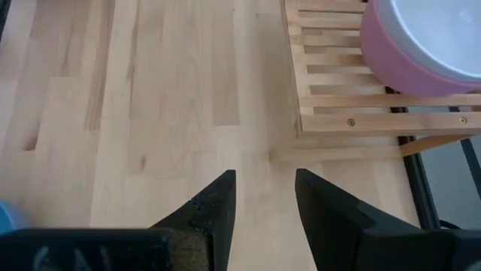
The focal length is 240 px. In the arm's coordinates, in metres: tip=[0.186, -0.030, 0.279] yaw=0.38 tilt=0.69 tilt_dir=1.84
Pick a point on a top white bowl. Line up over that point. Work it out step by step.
Top white bowl: at (433, 26)
Going straight down, the gripper lands at: (232, 207)
Gap right in the picture ~ 0.206 m
Gap up in the picture ~ 0.181 m
Picture right, in the arm's axes = (cos(yaw), sin(yaw)) = (cos(0.38), sin(0.38)) = (0.929, 0.371)
Picture up, in the arm's axes = (-sin(yaw), cos(yaw)) = (-0.371, 0.929)
Move = gap right * picture right + gap up * picture up = 0.206 * (0.929, 0.371) + 0.181 * (-0.371, 0.929) = (0.124, 0.245) m
Goal = tip + move = (0.186, -0.030) + (0.124, 0.245) = (0.310, 0.215) m
Length of the move = sqrt(0.124**2 + 0.245**2) = 0.275 m
Lined up already (within 0.02 m)? 0.275 >= 0.02, so no
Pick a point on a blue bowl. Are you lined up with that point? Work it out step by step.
Blue bowl: at (13, 220)
Going straight down, the gripper lands at: (232, 207)
Gap right in the picture ~ -0.270 m
Gap up in the picture ~ -0.020 m
Picture right, in the arm's axes = (cos(yaw), sin(yaw)) = (cos(0.38), sin(0.38)) = (0.929, 0.371)
Picture up, in the arm's axes = (-sin(yaw), cos(yaw)) = (-0.371, 0.929)
Move = gap right * picture right + gap up * picture up = -0.270 * (0.929, 0.371) + (-0.020) * (-0.371, 0.929) = (-0.243, -0.119) m
Goal = tip + move = (0.186, -0.030) + (-0.243, -0.119) = (-0.057, -0.149) m
Length of the move = sqrt((-0.243)**2 + (-0.119)**2) = 0.271 m
Lined up (within 0.02 m)? 0.271 >= 0.02, so no
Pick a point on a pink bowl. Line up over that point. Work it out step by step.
Pink bowl: at (400, 72)
Going straight down, the gripper lands at: (232, 207)
Gap right in the picture ~ 0.145 m
Gap up in the picture ~ 0.112 m
Picture right, in the arm's axes = (cos(yaw), sin(yaw)) = (cos(0.38), sin(0.38)) = (0.929, 0.371)
Picture up, in the arm's axes = (-sin(yaw), cos(yaw)) = (-0.371, 0.929)
Move = gap right * picture right + gap up * picture up = 0.145 * (0.929, 0.371) + 0.112 * (-0.371, 0.929) = (0.093, 0.158) m
Goal = tip + move = (0.186, -0.030) + (0.093, 0.158) = (0.279, 0.128) m
Length of the move = sqrt(0.093**2 + 0.158**2) = 0.183 m
Lined up already (within 0.02 m)? 0.183 >= 0.02, so no
